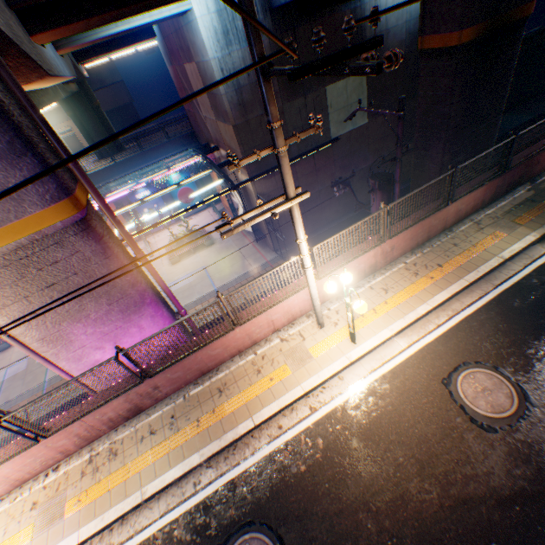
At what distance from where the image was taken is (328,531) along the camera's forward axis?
4.99 metres

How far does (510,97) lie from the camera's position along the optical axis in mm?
27206

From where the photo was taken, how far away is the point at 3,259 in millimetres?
5622

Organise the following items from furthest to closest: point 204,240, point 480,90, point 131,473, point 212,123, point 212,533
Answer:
point 204,240
point 212,123
point 480,90
point 131,473
point 212,533

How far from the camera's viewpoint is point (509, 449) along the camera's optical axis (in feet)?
17.0

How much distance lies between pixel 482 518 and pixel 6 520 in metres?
9.86

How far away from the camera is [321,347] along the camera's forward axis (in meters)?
7.46

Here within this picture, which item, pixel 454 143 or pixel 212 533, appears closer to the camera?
pixel 212 533

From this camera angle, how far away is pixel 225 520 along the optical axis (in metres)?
5.49

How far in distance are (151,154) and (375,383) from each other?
1018 inches

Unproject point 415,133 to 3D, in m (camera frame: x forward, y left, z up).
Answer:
(10.42, -5.39, 5.22)

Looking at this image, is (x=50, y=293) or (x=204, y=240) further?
(x=204, y=240)

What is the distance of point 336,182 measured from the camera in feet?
43.9

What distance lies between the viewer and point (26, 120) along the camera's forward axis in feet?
17.0

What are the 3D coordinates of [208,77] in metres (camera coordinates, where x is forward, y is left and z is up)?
(14.61, 3.35, 10.29)

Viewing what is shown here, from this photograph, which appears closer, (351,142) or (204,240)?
(351,142)

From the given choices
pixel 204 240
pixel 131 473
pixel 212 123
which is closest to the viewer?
pixel 131 473

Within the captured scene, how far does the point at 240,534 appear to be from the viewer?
17.3 ft

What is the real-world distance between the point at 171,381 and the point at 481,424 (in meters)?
7.05

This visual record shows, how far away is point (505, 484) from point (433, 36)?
11213mm

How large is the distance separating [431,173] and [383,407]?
8.92 meters

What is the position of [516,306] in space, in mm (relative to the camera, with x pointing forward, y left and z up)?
(7119, -6288, -882)

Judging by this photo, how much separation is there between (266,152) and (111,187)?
20.8 meters
